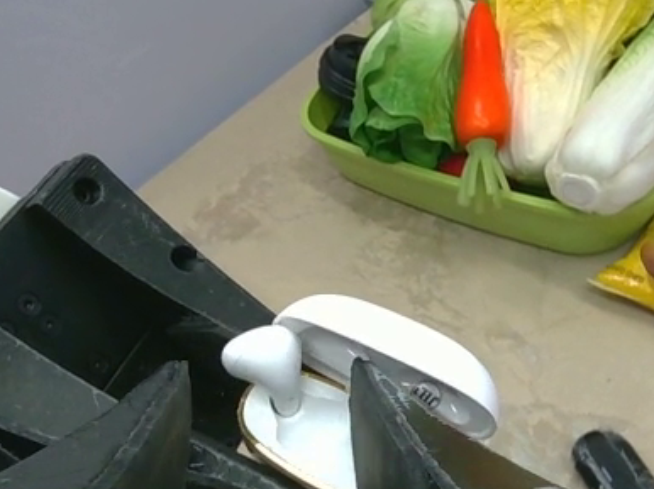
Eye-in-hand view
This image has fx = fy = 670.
How wide is the earbud at (263,356) from the gripper's point of view? Roughly is fine.
-> 17 mm
Distance of the earbud at (263,356) relative to the charging case at (341,330)?
Options: 4 mm | 18 mm | 2 mm | 8 mm
-> 18 mm
